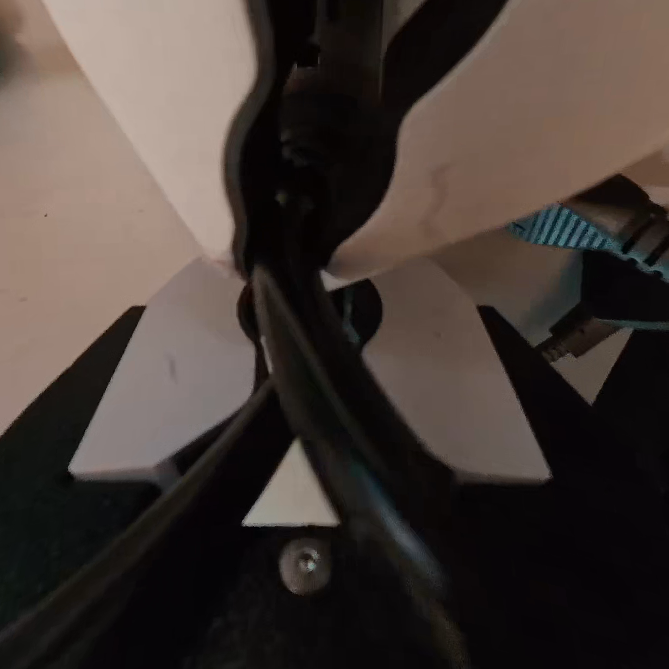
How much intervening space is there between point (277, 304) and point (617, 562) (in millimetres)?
53

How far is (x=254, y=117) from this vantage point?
0.04 m

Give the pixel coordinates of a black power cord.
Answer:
[329, 408]

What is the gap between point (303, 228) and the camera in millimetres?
71

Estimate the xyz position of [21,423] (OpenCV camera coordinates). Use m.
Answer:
(-0.050, 0.013, 0.069)

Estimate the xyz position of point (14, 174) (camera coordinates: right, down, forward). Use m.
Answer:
(-0.119, -0.060, 0.147)

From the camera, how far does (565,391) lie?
0.08m

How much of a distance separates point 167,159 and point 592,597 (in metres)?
0.07

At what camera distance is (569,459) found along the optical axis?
0.07m

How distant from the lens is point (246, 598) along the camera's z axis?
0.168ft

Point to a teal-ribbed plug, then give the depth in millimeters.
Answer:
(561,233), 143 millimeters

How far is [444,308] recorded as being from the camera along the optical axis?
95mm

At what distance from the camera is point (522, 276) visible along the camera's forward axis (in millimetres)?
189

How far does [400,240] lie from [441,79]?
2.1 centimetres

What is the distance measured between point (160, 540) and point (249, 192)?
4.3 centimetres

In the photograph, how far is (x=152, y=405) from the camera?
73mm
